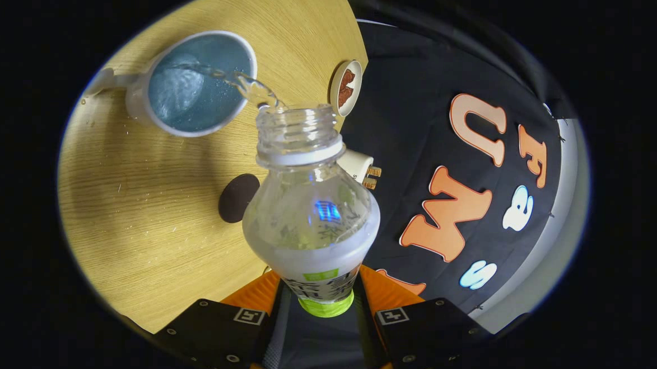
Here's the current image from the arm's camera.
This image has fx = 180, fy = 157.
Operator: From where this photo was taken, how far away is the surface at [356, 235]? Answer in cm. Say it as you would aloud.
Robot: Seven centimetres.
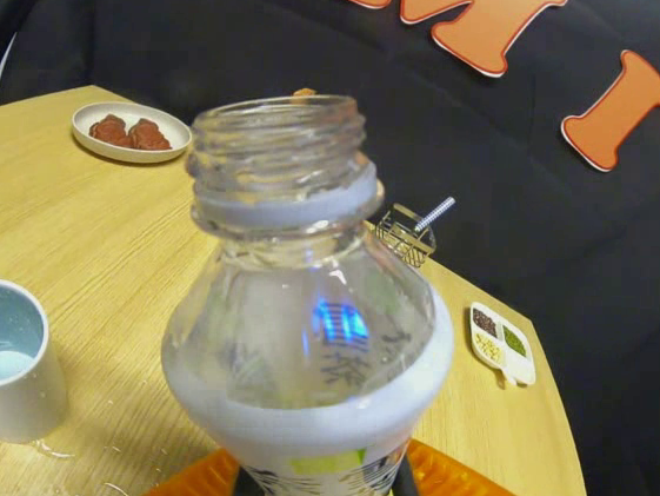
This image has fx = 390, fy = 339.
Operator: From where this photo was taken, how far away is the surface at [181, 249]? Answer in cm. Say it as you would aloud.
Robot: Forty-two centimetres.
